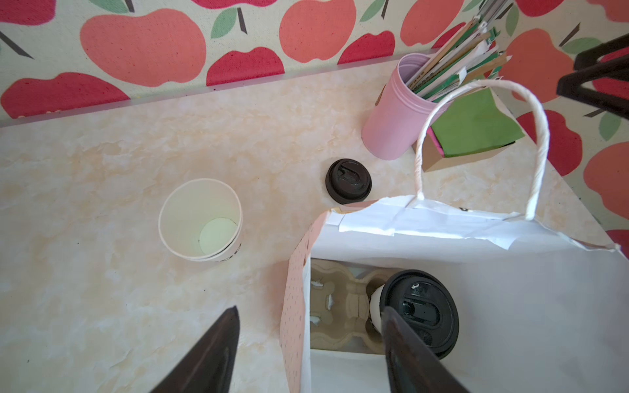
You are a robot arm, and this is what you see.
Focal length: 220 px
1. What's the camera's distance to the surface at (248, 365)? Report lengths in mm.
308 mm.
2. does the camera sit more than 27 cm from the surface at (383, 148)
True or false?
True.
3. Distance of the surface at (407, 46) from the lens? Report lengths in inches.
24.0 in.
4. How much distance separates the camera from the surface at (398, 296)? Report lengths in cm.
24.3 cm.
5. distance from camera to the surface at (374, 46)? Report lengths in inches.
22.2 in.
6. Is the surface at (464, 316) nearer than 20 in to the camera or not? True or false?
True.
